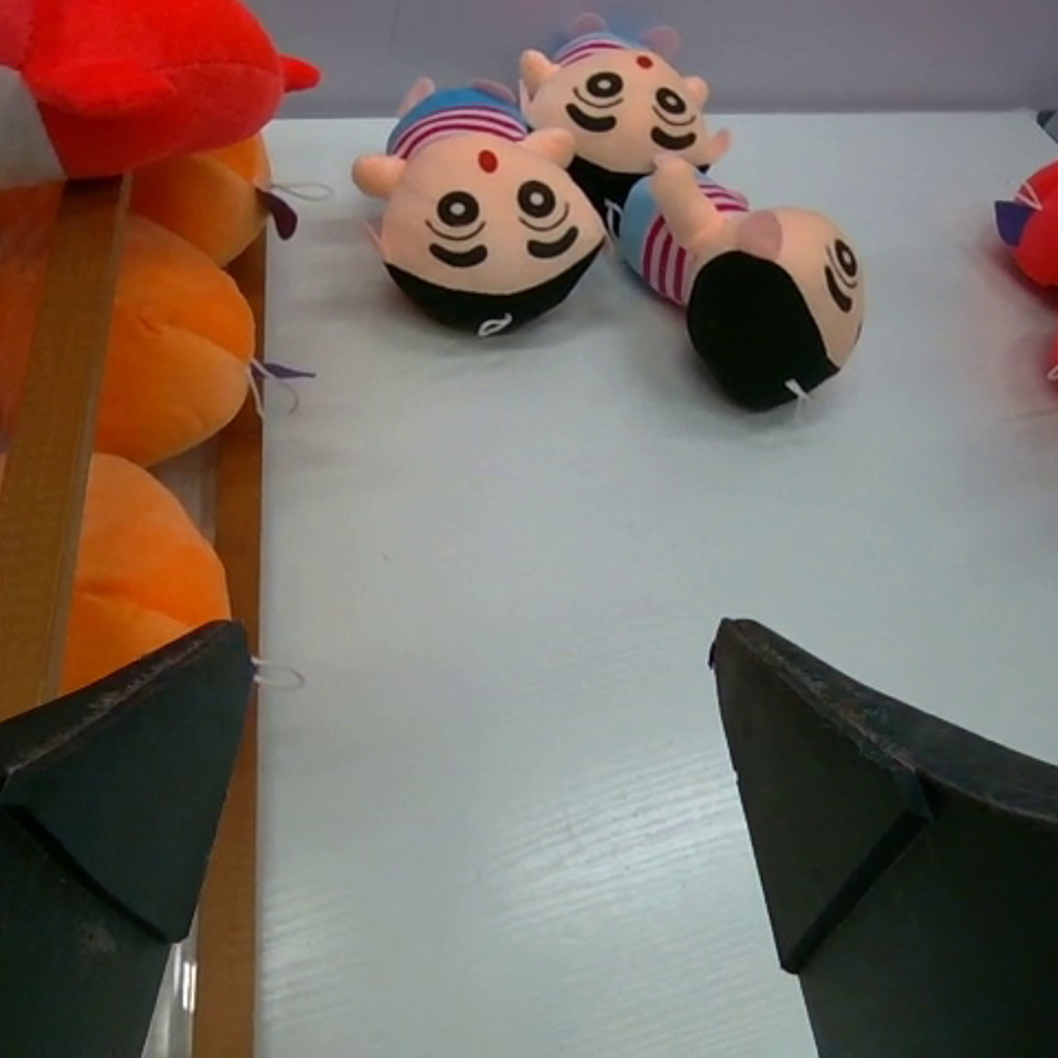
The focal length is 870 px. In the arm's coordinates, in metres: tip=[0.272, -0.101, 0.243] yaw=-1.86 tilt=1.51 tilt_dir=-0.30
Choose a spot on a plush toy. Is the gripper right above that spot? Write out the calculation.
Plush toy: pixel (492, 232)
Spot straight below the gripper: (396, 926)
Gap right in the picture ≈ 0.022 m
Gap up in the picture ≈ 0.328 m
Picture right, in the arm's axes = (cos(yaw), sin(yaw)) = (cos(-1.86), sin(-1.86)) = (-0.285, -0.958)
Picture up, in the arm's axes = (-sin(yaw), cos(yaw)) = (0.958, -0.285)
Move = gap right × picture right + gap up × picture up = 0.022 × (-0.285, -0.958) + 0.328 × (0.958, -0.285) = (0.308, -0.115) m
Goal = tip + move = (0.272, -0.101) + (0.308, -0.115) = (0.580, -0.216) m
Distance to move = √(0.308² + (-0.115)²) = 0.329 m
Lined up (within 0.02 m)? 0.329 ≥ 0.02, so no
